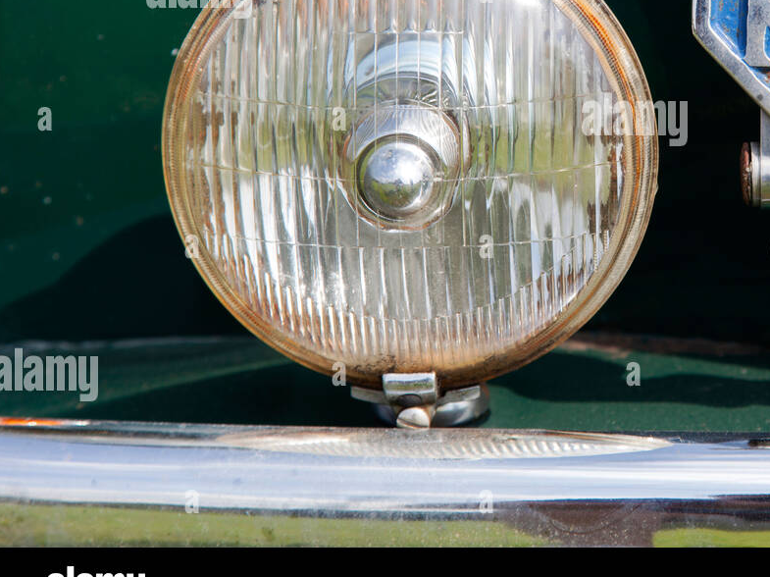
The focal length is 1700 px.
Q: What's the range from the camera to the ribbed glass lens in centimetres? Use a full sentence.
A: Seen from the camera, the ribbed glass lens lies at a depth of 57.5cm.
Q: In three-dimensional space, how far apart are the chrome bracket at column 425, row 401 and the ribbed glass lens at column 408, row 146 in centimetres? Use a full sentence.
A: The chrome bracket at column 425, row 401 and the ribbed glass lens at column 408, row 146 sit about 10.5cm from each other.
Q: Give me the range from the camera to the chrome bracket at column 425, row 401. I need it in centimetres. Use a full sentence.
A: Seen from the camera, the chrome bracket at column 425, row 401 lies at a depth of 62.2cm.
Q: What does the chrome bracket at column 425, row 401 measure lengthwise in centimetres? Use a full sentence.
A: Physically, the chrome bracket at column 425, row 401 is about 5.0cm in length.
